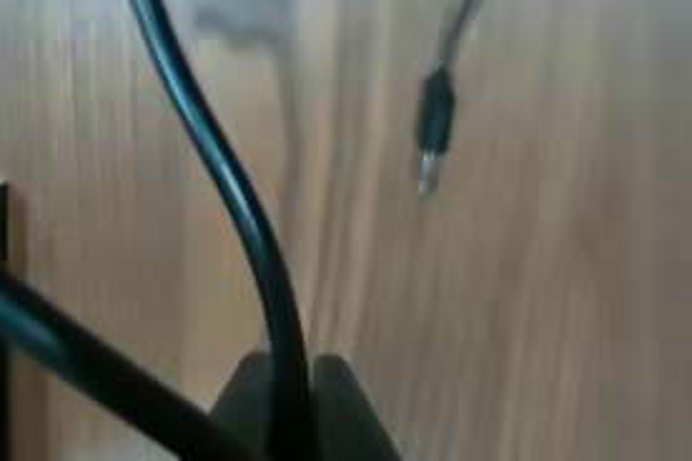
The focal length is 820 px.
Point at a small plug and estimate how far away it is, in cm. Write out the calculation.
Position in the image: (435, 124)
Opposite edges: (424, 194), (443, 68)
Size in the image = sqrt((443 - 424)^2 + (194 - 68)^2) = 127 px
Physical size: about 4.8 cm
Distance = focal length * physical size / size in the image = 820 * 4.8 / 127 = 31.0 cm
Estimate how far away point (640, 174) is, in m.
0.285
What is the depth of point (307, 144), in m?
0.316
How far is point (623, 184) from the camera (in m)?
0.286
